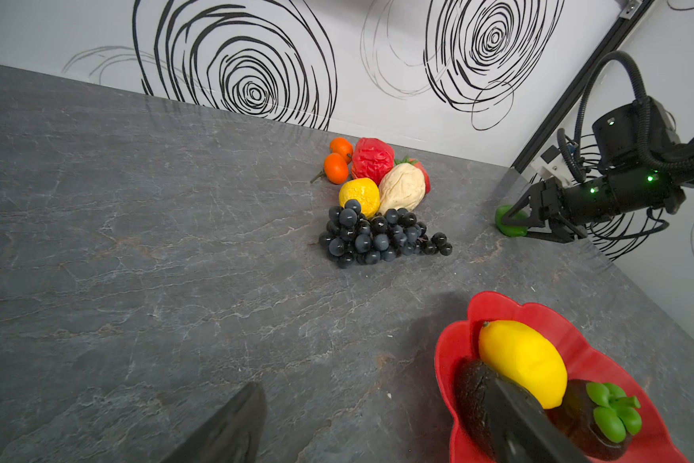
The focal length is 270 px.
How far left/right must the TCP travel to sit in line with the yellow lemon at column 516, row 351 (centimeters)? Number only. Positive means right. -> 12.4
In the wrist camera's image, what's the vertical gap between the red flower-shaped fruit bowl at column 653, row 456 and the gripper's pointing direction (centimeters)? Number only. Positive means up. -> -18.6
does the gripper need to shift right to line up with the red flower-shaped fruit bowl
Answer yes or no. -> yes
